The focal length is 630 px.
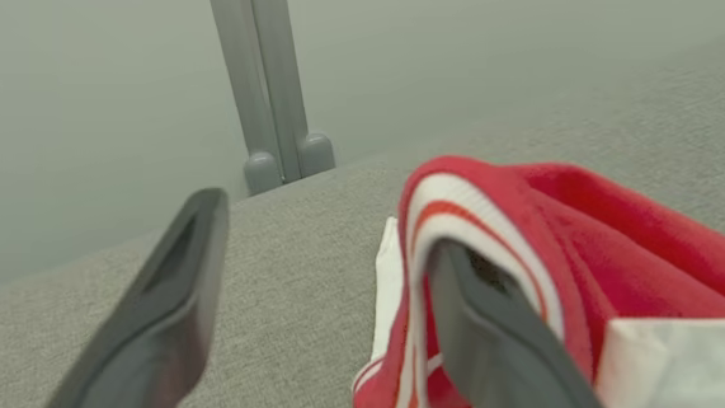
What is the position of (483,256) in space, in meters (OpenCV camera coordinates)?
(0.018, 0.008, 0.096)

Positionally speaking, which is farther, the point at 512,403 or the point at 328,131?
the point at 328,131

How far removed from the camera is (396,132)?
77.7 centimetres

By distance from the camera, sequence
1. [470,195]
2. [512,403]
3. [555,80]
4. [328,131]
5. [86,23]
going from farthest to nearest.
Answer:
1. [555,80]
2. [328,131]
3. [86,23]
4. [470,195]
5. [512,403]

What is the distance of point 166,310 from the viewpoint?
0.079 metres

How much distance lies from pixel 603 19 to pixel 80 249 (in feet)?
2.351

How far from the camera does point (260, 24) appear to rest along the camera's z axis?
0.634 metres

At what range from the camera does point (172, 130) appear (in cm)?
64.2

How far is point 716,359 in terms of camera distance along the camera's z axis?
0.420ft

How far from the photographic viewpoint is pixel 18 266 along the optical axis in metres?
0.633

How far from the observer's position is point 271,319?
292mm

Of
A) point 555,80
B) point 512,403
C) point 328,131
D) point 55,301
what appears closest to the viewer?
point 512,403

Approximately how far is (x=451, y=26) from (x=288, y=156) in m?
0.247

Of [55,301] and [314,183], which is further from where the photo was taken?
[314,183]

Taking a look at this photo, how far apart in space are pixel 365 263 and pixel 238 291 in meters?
0.066

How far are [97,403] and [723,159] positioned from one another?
0.378 metres

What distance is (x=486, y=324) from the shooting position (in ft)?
0.274

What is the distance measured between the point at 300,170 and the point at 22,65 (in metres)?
0.323

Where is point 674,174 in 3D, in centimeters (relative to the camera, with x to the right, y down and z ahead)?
(17.1, -1.7, 35.5)

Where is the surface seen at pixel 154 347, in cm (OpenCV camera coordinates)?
(-2.6, 1.8, 7.5)

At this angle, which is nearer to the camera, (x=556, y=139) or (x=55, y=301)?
(x=55, y=301)

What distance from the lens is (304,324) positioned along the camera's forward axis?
0.941ft

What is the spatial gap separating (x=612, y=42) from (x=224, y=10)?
54.4 cm
